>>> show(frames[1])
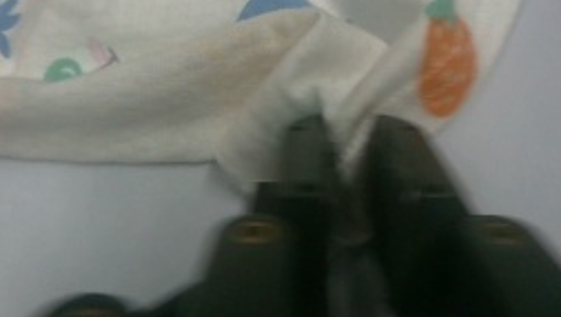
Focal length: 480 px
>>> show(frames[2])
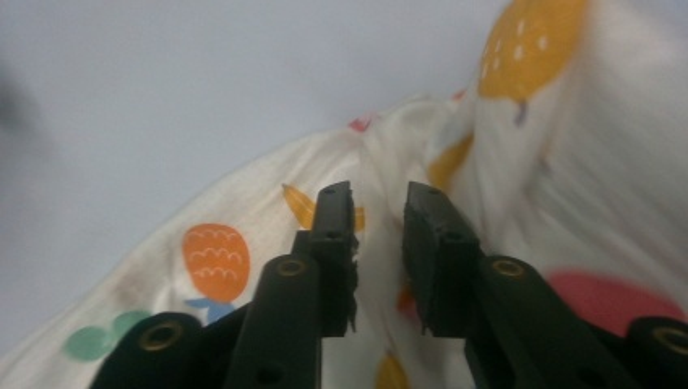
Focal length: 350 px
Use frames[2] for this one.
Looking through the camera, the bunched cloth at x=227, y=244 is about 0.14 meters away.
